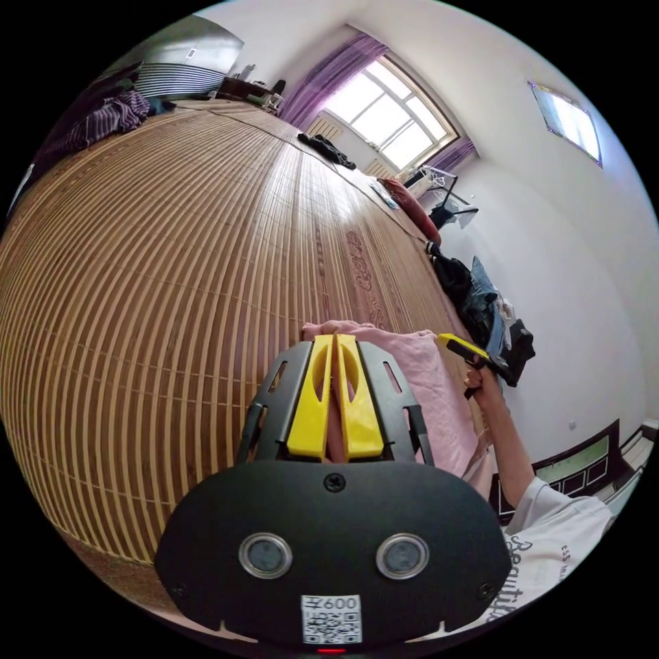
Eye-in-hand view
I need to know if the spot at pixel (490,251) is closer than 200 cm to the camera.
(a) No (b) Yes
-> (a)
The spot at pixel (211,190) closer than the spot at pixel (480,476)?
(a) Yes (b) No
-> (a)
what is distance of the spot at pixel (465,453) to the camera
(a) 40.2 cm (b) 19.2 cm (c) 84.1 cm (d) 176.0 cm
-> (a)
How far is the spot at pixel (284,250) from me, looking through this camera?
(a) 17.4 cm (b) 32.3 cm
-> (b)
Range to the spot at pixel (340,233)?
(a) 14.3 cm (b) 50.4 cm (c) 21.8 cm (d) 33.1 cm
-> (b)
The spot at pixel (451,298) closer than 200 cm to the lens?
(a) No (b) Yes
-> (b)
